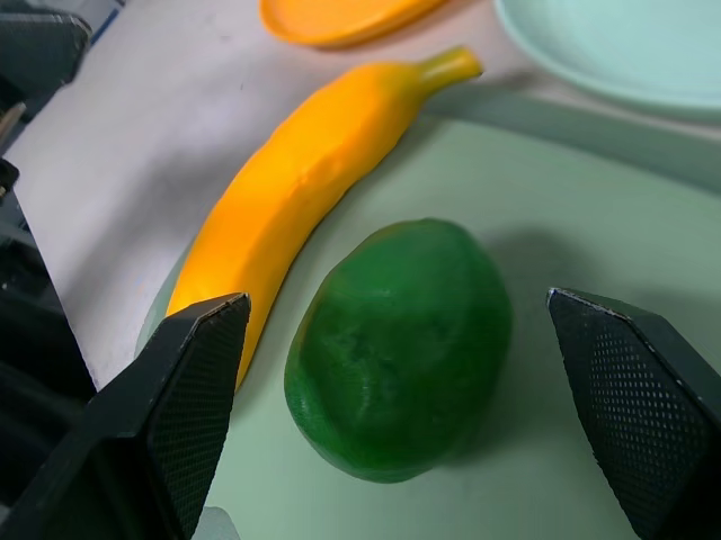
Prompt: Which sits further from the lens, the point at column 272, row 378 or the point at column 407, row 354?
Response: The point at column 272, row 378 is further away.

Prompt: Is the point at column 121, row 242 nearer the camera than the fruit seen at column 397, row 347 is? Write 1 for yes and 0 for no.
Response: 0

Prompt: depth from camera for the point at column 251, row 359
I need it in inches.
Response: Roughly 7 inches.

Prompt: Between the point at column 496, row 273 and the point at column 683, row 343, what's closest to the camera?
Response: The closer one is the point at column 683, row 343.

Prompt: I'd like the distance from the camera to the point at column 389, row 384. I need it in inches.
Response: Somewhere near 4 inches.

